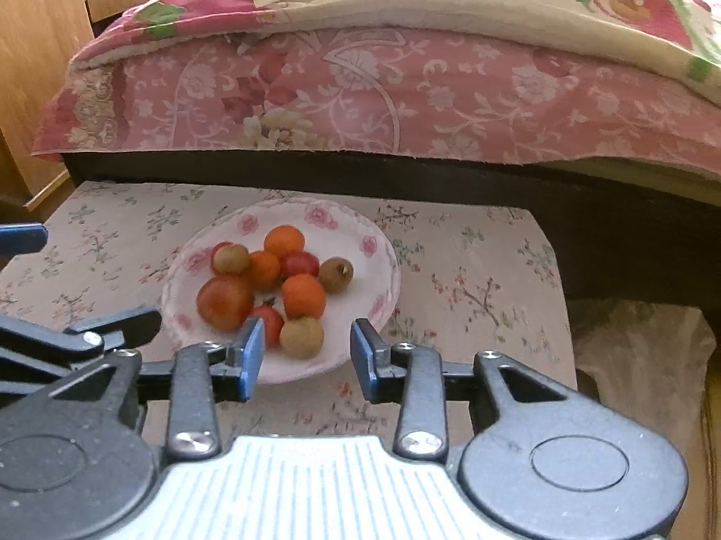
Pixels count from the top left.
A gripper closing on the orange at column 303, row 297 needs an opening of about 2.7 cm.
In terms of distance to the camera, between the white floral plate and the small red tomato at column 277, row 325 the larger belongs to the white floral plate.
